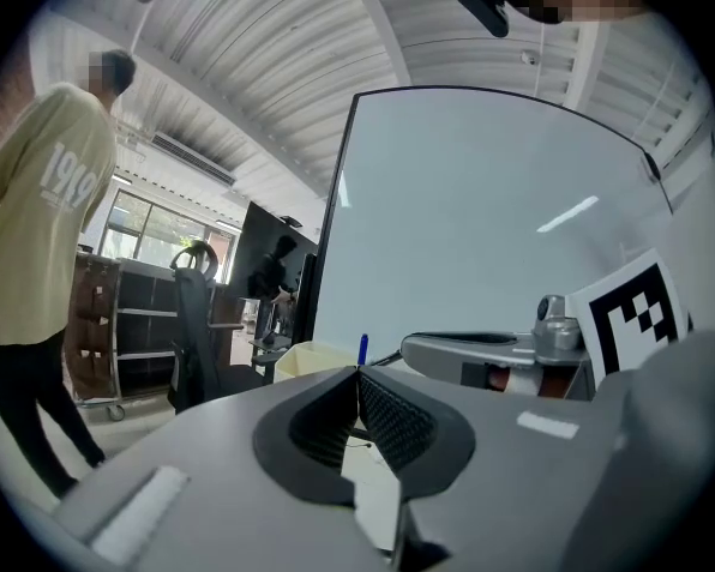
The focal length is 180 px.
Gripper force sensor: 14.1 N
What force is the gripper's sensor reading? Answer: 14.1 N
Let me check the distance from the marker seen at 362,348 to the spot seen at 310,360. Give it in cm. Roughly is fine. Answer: Just about 9 centimeters.
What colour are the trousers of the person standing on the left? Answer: The person's trousers are black.
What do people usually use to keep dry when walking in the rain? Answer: An umbrella
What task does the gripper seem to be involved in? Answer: It seems to be working at a whiteboard, perhaps to pick up a pen or wipe the board.
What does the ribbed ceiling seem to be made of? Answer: Corrugated metal sheets
